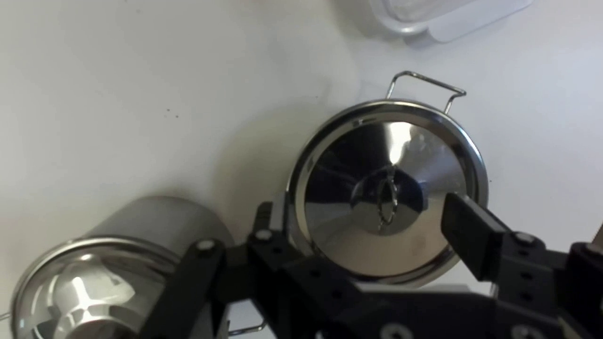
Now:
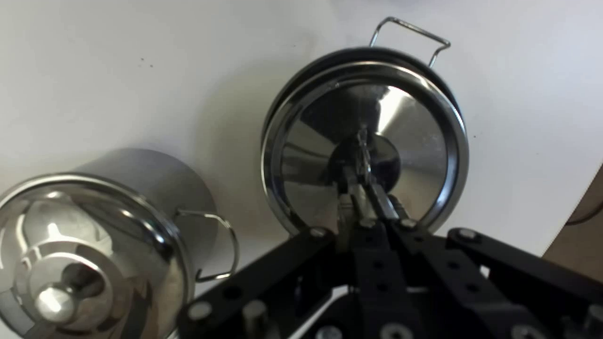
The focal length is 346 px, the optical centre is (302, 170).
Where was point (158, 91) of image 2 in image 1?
[177, 137]
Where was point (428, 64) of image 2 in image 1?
[444, 110]
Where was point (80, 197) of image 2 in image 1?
[112, 257]
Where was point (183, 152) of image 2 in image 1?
[202, 196]
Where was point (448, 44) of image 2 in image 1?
[464, 93]
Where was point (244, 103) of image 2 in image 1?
[263, 148]
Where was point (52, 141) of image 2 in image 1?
[69, 187]
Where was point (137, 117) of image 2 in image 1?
[156, 162]
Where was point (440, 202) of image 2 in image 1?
hidden
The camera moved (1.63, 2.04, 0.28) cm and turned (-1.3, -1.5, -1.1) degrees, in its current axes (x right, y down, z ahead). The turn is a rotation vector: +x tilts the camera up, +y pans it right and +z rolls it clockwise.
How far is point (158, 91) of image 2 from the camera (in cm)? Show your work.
In image 1: (177, 137)
Lens distortion: small
Without the rotation = (177, 137) rotated by (1.3, 1.5, 1.1) degrees = (188, 127)
Parallax in y = 127 − 91 = 36 px
Pixels from centre = 127 − 170 = -43 px
Depth = (focal length × move down − pixels from centre × move ahead) / parallax = (346 × 2.04 − (-43) × 0.28) / 36 = (705.84 − (-12.04)) / 36 = 717.88 / 36 = 19.9 cm
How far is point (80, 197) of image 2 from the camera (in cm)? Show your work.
In image 1: (112, 257)
Lens distortion: small
Without the rotation = (112, 257) rotated by (1.3, 1.5, 1.1) degrees = (123, 244)
Parallax in y = 244 − 197 = 47 px
Pixels from centre = 244 − 170 = 74 px
Depth = (focal length × move down − pixels from centre × move ahead) / parallax = (346 × 2.04 − 74 × 0.28) / 47 = (705.84 − 20.72) / 47 = 685.12 / 47 = 14.6 cm
